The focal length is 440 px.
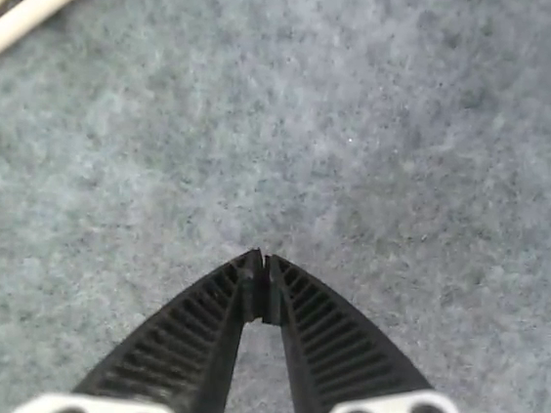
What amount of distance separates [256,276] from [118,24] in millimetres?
77

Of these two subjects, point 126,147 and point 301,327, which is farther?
point 126,147

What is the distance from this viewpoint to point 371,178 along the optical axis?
13.6 cm

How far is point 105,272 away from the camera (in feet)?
0.430

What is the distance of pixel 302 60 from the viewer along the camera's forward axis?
0.418 feet

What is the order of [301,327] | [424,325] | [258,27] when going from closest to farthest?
[301,327], [258,27], [424,325]

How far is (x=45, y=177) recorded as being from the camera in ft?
0.406

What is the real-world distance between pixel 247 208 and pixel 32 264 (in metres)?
0.062

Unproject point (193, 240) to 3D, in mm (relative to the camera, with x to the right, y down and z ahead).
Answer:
(-24, 10, 133)

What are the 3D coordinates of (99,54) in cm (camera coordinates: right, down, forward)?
(-4.7, -4.1, 12.0)

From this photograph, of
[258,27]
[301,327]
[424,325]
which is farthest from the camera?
[424,325]

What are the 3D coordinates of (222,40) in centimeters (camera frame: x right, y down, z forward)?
(-1.5, -4.7, 12.3)

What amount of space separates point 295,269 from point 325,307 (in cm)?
1.7

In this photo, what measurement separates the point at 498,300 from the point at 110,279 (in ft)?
0.414

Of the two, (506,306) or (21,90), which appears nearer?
(21,90)

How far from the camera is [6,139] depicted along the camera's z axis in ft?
0.396

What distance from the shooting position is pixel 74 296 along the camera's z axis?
132mm

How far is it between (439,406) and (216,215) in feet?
0.260

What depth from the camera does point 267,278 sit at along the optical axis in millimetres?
128

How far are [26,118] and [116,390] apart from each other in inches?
3.07

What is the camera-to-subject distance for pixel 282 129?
13.0 centimetres

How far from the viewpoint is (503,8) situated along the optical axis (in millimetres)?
130

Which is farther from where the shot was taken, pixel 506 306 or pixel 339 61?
pixel 506 306
